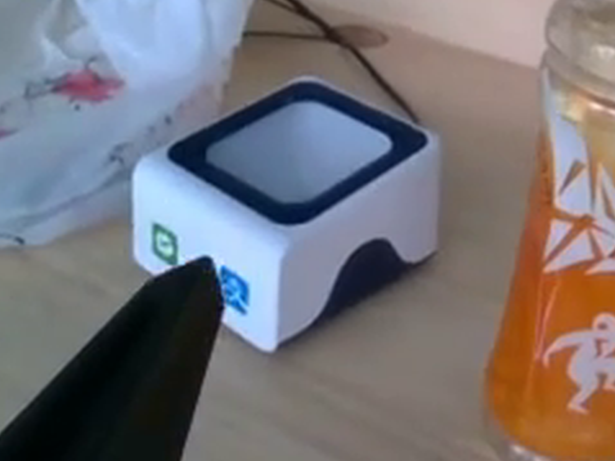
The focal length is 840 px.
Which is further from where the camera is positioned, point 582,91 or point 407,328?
point 407,328

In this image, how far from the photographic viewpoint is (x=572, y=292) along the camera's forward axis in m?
0.259

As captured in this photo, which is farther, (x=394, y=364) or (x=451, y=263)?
(x=451, y=263)

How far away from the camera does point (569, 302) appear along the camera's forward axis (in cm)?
26.1

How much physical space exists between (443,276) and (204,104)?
18.4 cm

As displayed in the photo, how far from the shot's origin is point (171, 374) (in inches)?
4.04

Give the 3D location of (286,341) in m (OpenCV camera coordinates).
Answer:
(-0.008, 0.049, 0.373)

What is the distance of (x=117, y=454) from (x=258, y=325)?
26.8 cm

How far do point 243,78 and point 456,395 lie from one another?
13.57 inches

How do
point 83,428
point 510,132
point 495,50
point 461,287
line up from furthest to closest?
point 495,50 → point 510,132 → point 461,287 → point 83,428

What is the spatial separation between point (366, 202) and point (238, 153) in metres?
0.066

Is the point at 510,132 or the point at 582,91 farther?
the point at 510,132

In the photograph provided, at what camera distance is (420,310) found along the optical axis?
0.391m

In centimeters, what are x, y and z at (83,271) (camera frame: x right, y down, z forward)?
(-10.0, 2.1, 41.7)

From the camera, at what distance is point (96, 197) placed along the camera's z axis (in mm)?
445

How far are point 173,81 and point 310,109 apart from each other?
0.120m

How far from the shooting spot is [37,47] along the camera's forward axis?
2.036 ft

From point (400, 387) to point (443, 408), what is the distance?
0.84 inches

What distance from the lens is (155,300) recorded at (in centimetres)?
10.8

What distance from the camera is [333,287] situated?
367 millimetres

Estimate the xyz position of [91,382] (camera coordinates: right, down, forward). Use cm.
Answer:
(-2.2, 1.6, 9.4)

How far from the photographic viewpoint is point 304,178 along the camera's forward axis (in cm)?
36.9

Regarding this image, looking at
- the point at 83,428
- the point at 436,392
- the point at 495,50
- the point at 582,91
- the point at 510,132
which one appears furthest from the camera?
the point at 495,50
